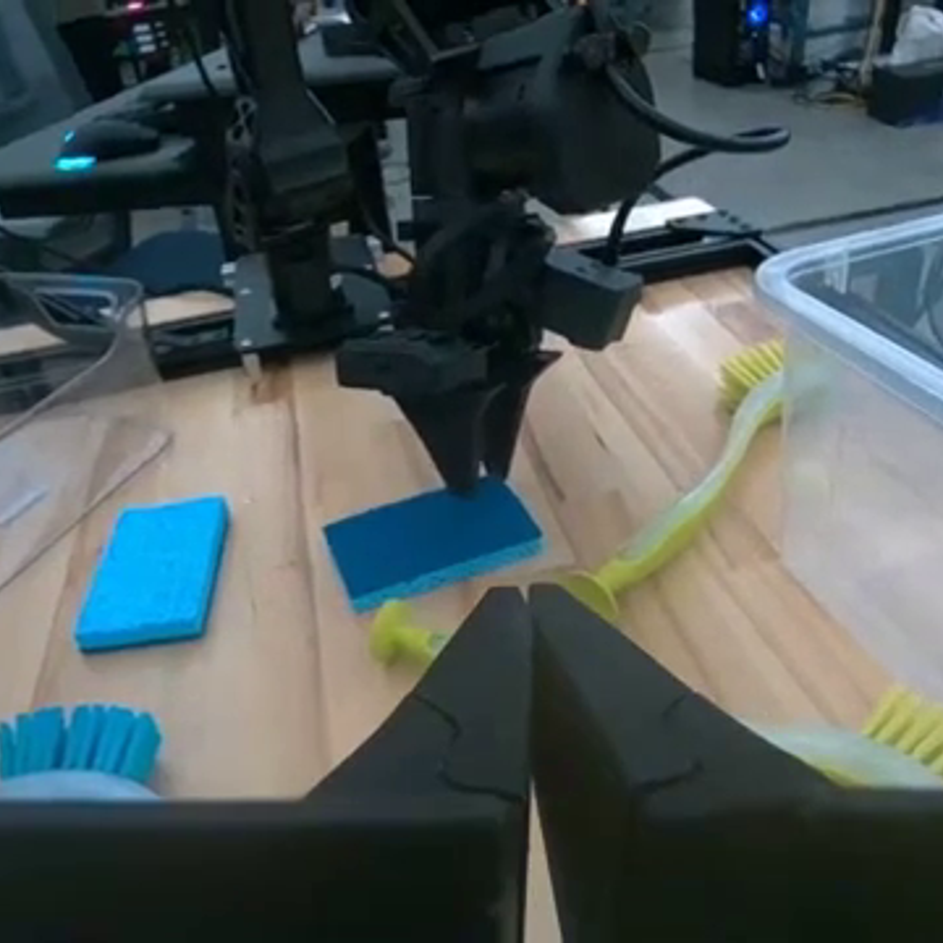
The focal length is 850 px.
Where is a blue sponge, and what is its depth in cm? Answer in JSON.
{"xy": [428, 540], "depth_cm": 44.9}
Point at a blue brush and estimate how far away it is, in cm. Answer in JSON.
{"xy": [106, 742], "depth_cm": 33.9}
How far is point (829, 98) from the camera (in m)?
4.252
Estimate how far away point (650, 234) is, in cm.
74.5
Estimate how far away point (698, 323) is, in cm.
63.3
